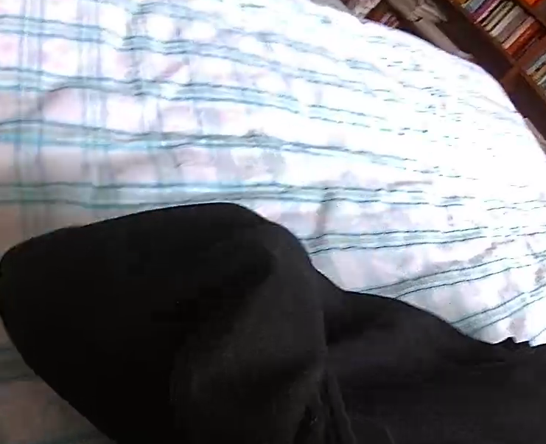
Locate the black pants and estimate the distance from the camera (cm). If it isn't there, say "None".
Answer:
(239, 339), 9.8cm
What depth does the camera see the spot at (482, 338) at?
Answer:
29.7cm
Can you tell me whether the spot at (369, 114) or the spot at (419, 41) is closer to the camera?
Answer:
The spot at (369, 114)
